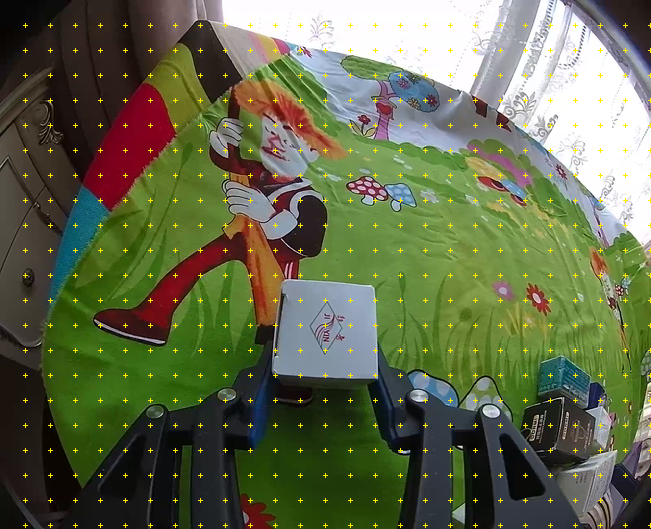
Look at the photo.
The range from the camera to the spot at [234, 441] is 65 mm.
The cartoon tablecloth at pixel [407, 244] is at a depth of 183 mm.
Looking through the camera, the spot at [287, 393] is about 122 mm away.
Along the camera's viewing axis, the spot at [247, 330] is 130 mm out.
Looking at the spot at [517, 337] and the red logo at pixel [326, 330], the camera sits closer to the red logo at pixel [326, 330].
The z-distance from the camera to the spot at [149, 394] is 85 mm.
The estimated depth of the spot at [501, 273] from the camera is 184 mm.
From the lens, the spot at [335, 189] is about 203 mm away.
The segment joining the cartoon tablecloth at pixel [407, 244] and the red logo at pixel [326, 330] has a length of 118 mm.
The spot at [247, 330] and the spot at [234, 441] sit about 71 mm from each other.
